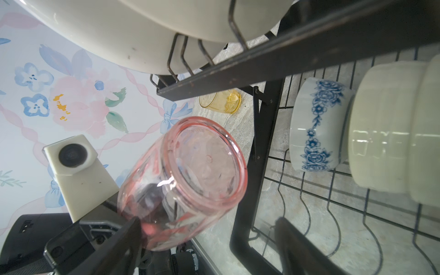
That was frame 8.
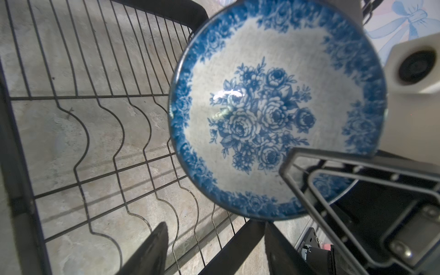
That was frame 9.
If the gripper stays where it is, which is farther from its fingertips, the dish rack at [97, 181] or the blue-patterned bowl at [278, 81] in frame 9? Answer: The dish rack
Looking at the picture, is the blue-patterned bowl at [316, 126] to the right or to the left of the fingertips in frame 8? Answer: Right
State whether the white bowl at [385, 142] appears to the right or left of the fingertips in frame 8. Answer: Right
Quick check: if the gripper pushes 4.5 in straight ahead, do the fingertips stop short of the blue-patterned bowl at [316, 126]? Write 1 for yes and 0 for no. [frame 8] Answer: 0
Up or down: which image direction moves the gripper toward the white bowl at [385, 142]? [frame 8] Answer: Up
